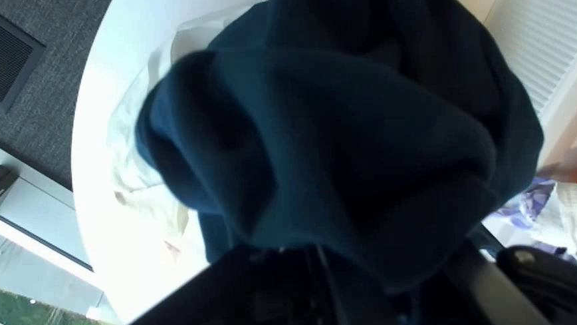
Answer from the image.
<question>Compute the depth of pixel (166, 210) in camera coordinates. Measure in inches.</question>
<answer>approx. 19.0 inches</answer>
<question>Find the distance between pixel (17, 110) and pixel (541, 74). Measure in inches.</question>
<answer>approx. 53.8 inches</answer>
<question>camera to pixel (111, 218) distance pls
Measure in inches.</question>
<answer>approx. 24.8 inches</answer>
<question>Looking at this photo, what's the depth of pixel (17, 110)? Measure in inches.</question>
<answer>approx. 53.7 inches</answer>
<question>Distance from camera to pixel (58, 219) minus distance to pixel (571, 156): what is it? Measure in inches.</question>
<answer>approx. 43.7 inches</answer>
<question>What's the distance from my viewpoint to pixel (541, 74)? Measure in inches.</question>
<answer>approx. 16.6 inches</answer>
